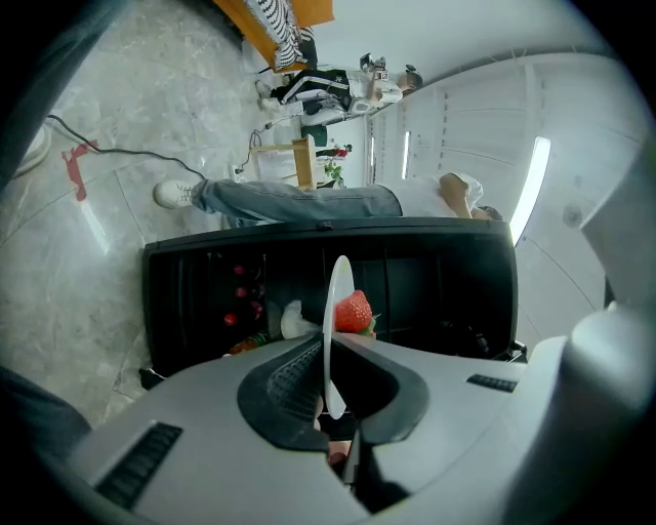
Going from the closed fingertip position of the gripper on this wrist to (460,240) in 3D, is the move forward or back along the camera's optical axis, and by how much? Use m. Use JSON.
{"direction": "forward", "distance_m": 0.197}

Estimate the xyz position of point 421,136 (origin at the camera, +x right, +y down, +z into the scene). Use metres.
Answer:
(2.190, -2.819, 2.663)

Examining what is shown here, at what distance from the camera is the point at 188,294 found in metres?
0.317

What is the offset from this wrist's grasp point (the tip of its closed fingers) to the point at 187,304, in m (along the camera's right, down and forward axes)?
(-0.366, 0.061, 0.202)

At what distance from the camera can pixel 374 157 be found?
454.2 cm

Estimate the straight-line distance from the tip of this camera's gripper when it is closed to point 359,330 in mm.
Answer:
25

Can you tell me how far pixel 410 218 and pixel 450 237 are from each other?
11.3 cm

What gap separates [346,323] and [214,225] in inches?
29.78

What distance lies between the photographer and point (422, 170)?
2.984 metres

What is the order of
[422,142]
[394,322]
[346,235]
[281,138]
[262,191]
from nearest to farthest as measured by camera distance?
[346,235] → [262,191] → [394,322] → [281,138] → [422,142]

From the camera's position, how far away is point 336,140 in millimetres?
4293

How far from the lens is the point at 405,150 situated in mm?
3067

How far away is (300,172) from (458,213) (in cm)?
103.9

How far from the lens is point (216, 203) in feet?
1.510

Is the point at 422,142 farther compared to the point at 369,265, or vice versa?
the point at 422,142

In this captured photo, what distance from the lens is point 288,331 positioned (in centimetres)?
39.2

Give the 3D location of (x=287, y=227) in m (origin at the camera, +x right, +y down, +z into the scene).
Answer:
(-0.070, -0.059, 0.271)

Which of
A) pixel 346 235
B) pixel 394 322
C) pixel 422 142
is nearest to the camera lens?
pixel 346 235

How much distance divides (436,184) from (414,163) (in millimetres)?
3804

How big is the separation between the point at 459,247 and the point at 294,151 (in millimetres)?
1167

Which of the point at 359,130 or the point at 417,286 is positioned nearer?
the point at 417,286

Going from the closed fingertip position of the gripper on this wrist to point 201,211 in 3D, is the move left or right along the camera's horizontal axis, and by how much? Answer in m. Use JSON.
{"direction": "left", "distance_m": 0.528}

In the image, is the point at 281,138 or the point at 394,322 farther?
the point at 281,138

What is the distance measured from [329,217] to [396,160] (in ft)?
16.482

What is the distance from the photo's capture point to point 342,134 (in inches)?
165.00

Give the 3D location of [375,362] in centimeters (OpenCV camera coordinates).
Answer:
(2.4, 5.1, 6.6)

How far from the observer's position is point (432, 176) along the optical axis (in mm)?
564
